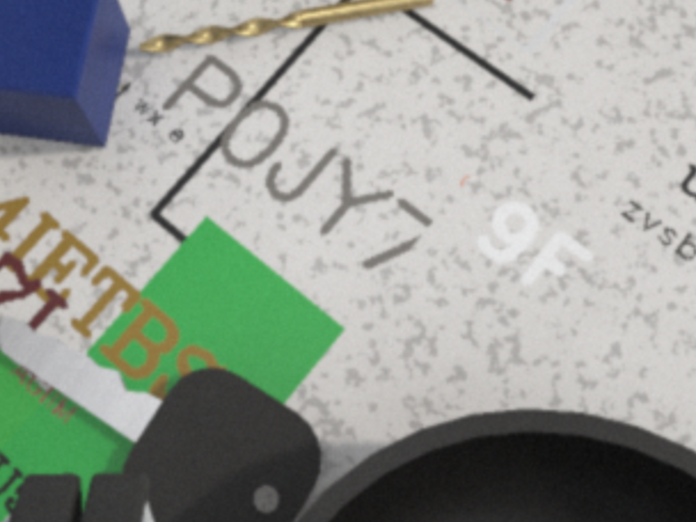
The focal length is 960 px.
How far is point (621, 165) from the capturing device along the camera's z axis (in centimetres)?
16.9

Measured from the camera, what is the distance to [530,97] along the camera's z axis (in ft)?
0.562

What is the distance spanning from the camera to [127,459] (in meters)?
0.152

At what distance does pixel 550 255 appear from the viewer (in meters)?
0.165

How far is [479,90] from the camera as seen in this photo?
0.171 m

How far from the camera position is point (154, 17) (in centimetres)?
17.3

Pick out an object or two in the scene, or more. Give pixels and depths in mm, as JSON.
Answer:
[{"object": "key", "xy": [193, 449], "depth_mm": 152}, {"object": "cube", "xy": [35, 49], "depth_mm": 146}]
